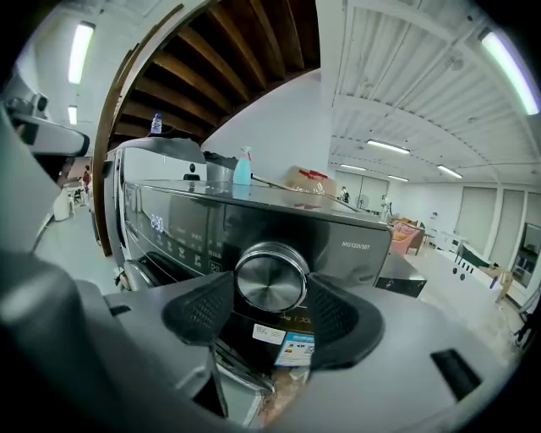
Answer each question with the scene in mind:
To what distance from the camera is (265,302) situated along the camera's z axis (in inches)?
3.95

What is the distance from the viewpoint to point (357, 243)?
0.312 feet

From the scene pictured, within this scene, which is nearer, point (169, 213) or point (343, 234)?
point (343, 234)

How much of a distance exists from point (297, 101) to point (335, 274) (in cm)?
191.2

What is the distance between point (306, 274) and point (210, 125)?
2.063 metres

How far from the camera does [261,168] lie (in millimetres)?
1611

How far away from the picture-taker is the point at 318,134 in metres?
1.434

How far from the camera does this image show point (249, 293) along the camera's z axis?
10.3 centimetres

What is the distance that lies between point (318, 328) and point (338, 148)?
5156 mm

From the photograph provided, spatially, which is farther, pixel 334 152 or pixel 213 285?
pixel 334 152

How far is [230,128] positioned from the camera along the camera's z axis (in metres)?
1.522

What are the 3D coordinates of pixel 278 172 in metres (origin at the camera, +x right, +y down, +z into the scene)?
(0.099, -0.520, 1.586)

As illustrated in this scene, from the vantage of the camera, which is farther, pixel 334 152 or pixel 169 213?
pixel 334 152

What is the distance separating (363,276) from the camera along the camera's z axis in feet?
0.317

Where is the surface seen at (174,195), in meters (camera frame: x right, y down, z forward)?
(-0.119, -0.021, 0.136)

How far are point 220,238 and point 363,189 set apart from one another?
679.3 cm

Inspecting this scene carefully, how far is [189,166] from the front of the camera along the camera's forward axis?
628 mm
